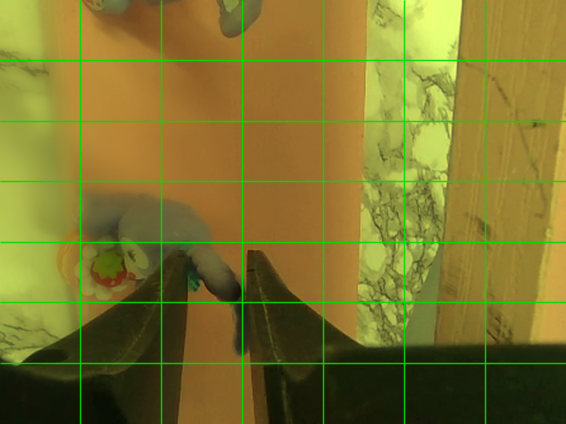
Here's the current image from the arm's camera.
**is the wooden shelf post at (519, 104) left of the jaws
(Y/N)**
N.

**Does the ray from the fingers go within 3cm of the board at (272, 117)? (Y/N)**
N.

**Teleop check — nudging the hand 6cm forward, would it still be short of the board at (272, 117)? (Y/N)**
Y.

